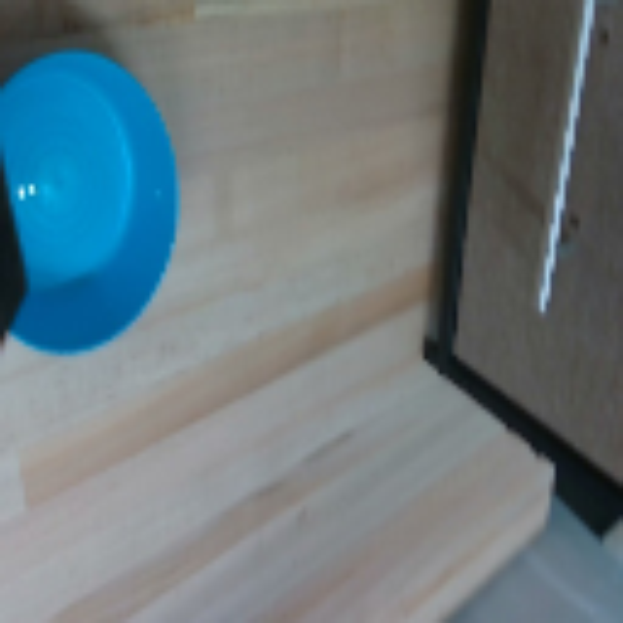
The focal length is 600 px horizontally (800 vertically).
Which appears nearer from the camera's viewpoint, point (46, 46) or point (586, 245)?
point (46, 46)

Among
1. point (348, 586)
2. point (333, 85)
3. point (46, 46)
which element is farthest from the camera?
point (348, 586)

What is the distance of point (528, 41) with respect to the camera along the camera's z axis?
19.47 inches

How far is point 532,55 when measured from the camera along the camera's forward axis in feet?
1.618

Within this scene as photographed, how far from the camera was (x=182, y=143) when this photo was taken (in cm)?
40.8

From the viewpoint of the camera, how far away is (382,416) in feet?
2.022

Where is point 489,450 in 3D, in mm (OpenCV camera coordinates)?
(225, 133, 767)

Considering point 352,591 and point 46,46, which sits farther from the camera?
point 352,591

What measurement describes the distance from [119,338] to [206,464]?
120 millimetres

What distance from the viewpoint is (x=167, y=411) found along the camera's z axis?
1.492 ft

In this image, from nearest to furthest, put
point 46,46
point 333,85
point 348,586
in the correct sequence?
point 46,46 → point 333,85 → point 348,586

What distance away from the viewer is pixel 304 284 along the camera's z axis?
506mm

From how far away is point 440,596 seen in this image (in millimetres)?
786

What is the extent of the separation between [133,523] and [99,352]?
11.3cm

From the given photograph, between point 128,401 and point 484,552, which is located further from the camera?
point 484,552

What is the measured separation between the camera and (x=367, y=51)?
1.587 feet

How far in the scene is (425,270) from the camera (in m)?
0.600

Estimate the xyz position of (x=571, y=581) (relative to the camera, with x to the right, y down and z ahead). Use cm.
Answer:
(38.3, 30.0, 89.5)

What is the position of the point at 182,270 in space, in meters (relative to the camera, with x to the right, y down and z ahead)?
(-0.093, -0.022, 0.432)

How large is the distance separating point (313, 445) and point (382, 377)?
0.293 ft

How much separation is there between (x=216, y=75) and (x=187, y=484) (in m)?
0.239

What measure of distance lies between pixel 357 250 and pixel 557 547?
0.606 m

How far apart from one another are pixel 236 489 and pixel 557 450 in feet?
0.926
